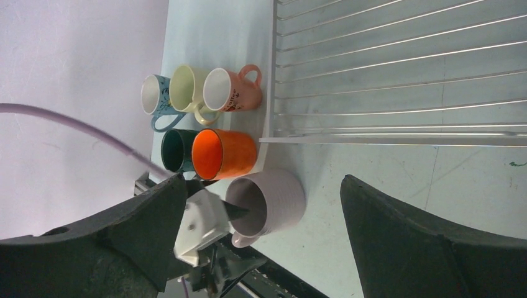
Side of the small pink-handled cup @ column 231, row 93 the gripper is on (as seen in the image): right
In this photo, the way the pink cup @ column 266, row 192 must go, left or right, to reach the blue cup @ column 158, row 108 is left.
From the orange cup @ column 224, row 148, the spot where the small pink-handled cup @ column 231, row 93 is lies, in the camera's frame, 1.4 cm to the right, 8.5 cm up and 1.6 cm back.
